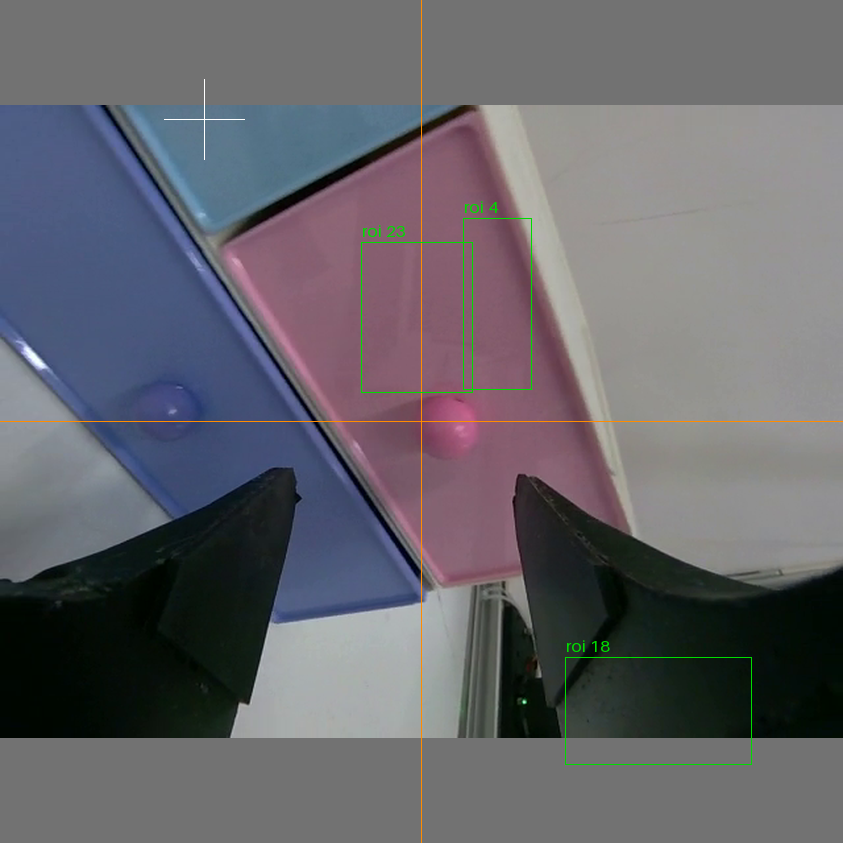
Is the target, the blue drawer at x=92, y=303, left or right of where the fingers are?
Left.
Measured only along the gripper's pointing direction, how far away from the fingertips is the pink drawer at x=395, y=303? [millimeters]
35 mm.
